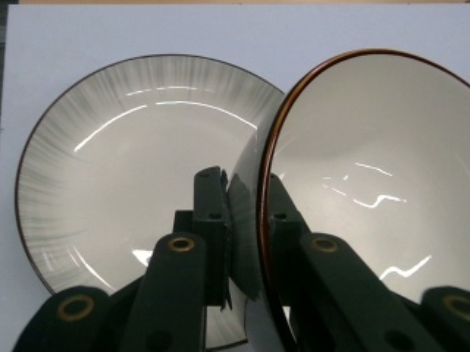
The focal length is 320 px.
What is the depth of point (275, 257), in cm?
6.9
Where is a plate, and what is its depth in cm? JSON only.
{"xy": [156, 119], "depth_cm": 21.7}
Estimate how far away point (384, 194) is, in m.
0.121
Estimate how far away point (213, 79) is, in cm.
22.1
